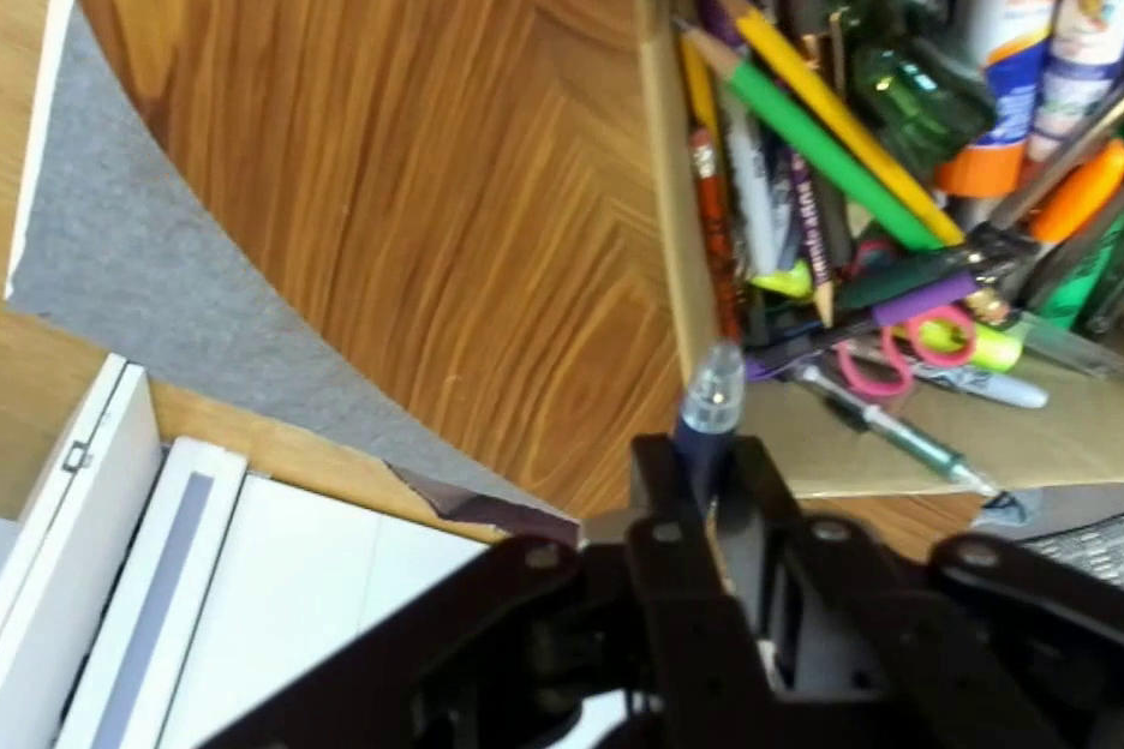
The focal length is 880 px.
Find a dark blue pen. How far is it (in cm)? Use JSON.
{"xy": [712, 395], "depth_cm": 15.0}
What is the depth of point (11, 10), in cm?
126.3
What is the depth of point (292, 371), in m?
1.163
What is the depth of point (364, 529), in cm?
227.5
